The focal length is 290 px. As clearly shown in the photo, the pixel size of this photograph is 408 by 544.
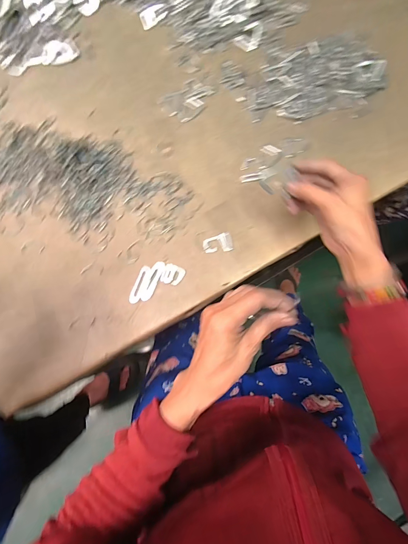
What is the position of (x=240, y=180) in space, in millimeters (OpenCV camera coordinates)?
(60, -152, 479)

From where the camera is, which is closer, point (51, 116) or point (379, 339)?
point (379, 339)

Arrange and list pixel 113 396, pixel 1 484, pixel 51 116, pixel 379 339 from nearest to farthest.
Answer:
pixel 379 339
pixel 1 484
pixel 51 116
pixel 113 396

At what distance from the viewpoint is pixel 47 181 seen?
472 millimetres

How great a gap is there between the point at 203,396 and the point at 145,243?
10.38 inches

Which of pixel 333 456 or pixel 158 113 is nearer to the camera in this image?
pixel 333 456

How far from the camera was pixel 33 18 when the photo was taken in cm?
55.1

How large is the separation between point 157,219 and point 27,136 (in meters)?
0.27

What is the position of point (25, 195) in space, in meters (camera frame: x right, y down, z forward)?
(-0.293, -0.126, 0.476)

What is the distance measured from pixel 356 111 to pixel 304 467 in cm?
53.7

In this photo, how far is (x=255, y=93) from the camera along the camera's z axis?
50.6 cm

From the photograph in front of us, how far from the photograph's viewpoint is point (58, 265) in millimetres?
445

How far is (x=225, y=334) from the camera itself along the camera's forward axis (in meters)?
0.26

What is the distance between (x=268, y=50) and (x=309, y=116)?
6.34 inches

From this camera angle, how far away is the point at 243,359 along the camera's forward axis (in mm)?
263

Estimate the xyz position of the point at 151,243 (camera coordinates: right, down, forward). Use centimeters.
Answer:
(-8.3, -4.5, 45.5)

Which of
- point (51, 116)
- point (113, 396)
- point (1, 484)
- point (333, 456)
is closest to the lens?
point (333, 456)

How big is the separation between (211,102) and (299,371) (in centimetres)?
51.9

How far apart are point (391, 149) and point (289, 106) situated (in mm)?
190

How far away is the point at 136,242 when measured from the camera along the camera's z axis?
0.46 meters

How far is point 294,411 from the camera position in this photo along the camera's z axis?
1.396 ft

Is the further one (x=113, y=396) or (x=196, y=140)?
(x=113, y=396)

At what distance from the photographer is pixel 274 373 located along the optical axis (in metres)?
0.55
